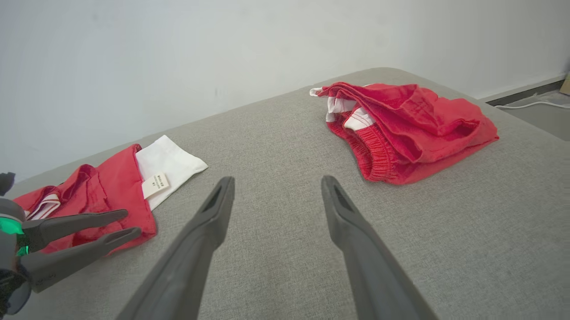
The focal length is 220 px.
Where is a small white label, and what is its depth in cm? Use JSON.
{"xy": [155, 185], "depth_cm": 25.9}
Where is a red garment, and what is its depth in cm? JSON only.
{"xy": [101, 189], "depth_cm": 27.5}
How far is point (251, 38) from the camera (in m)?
0.524
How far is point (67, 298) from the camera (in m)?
0.190
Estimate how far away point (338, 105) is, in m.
0.256
